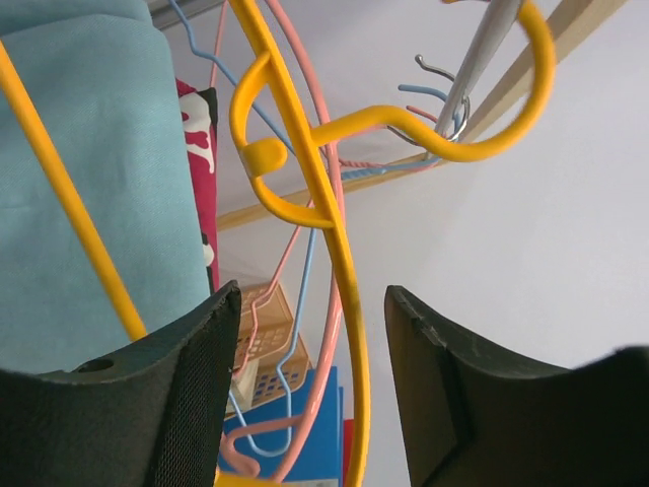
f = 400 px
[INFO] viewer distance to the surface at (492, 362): 77 mm
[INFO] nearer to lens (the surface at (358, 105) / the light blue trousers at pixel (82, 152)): The light blue trousers at pixel (82, 152)
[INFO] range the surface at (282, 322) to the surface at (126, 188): 491 mm
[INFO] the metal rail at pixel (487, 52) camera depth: 163 mm
